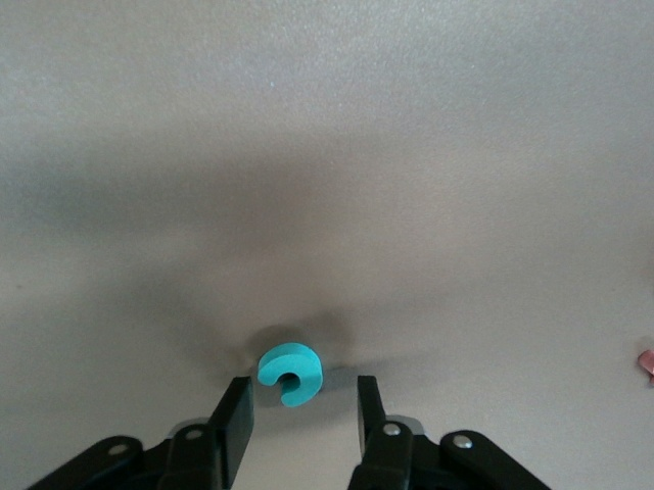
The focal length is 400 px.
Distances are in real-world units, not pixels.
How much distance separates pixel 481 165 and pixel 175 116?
103 millimetres

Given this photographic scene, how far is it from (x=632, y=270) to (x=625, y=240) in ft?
0.049

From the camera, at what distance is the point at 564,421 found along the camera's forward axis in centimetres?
19.1

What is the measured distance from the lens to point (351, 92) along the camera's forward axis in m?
0.125

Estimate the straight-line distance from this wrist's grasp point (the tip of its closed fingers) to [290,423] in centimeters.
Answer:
1.5

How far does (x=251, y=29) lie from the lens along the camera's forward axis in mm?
116

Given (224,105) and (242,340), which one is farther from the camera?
(242,340)

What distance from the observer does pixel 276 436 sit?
6.73 inches

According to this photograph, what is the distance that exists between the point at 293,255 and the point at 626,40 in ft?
0.435

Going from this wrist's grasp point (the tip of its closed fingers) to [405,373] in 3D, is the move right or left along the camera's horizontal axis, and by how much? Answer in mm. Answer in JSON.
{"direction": "right", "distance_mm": 42}

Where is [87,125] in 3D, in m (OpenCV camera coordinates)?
(-0.074, -0.038, 0.119)

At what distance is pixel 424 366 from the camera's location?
16.8 cm

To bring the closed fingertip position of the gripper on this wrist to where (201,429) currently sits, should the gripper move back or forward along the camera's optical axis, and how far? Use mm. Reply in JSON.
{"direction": "back", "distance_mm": 47}

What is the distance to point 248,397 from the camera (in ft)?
0.507

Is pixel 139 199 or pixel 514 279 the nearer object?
pixel 139 199

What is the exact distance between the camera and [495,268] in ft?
0.509

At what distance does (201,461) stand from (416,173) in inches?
4.26

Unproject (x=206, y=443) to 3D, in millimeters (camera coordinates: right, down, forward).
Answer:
(-35, 55, 111)

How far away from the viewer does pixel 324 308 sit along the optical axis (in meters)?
0.152

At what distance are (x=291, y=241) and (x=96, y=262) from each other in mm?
67

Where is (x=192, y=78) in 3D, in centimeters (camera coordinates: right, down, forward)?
(-4.1, -5.2, 11.8)

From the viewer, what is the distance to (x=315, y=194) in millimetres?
135

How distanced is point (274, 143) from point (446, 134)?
5.8cm

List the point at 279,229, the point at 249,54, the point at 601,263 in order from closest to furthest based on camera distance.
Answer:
1. the point at 249,54
2. the point at 279,229
3. the point at 601,263

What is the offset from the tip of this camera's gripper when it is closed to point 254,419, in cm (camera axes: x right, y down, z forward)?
(-2.1, 0.9, 0.2)

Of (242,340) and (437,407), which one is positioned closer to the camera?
(242,340)

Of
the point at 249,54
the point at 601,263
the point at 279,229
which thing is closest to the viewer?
the point at 249,54
